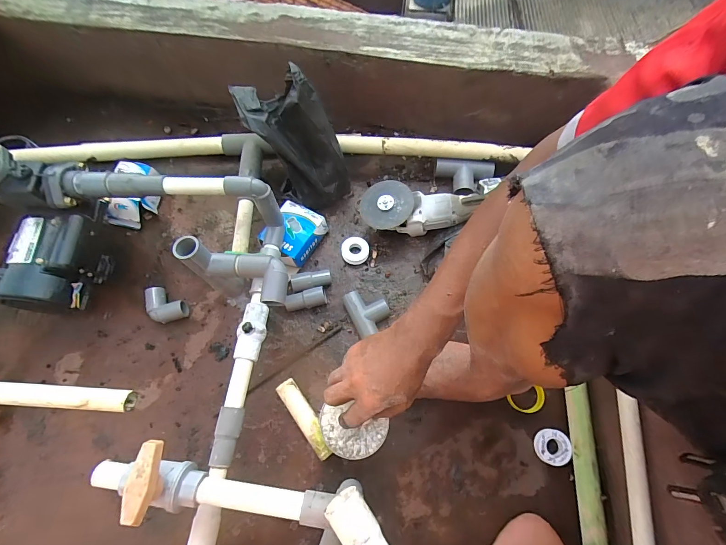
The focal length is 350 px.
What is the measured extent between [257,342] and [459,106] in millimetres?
582

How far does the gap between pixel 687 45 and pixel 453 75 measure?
18.40 inches

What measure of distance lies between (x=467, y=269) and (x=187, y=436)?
53.0 centimetres

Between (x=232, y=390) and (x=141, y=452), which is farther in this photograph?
(x=232, y=390)

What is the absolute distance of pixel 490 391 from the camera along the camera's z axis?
0.46m

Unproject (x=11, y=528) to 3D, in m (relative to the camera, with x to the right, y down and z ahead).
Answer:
(-0.545, 0.398, 0.546)

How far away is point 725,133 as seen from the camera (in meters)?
0.13

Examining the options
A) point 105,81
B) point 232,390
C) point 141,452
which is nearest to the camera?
point 141,452

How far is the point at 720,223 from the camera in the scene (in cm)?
12.2

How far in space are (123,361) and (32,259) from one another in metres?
0.21

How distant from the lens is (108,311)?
0.66 m

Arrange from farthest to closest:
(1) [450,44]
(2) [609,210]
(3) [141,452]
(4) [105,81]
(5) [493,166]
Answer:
(4) [105,81] > (5) [493,166] > (1) [450,44] > (3) [141,452] > (2) [609,210]

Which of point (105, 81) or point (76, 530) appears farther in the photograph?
point (105, 81)

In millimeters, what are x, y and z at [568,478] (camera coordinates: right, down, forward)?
(319, 320, 536)

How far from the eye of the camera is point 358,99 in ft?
2.33

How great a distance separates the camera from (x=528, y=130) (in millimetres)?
726

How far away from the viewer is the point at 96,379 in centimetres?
62.5

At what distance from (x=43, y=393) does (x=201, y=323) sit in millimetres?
242

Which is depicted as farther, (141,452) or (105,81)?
(105,81)

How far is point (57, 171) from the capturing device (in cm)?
54.9

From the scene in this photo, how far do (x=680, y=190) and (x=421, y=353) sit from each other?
0.995 feet

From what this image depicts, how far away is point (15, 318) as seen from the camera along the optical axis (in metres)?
0.67

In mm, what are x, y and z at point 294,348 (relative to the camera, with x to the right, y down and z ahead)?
(-122, 137, 628)
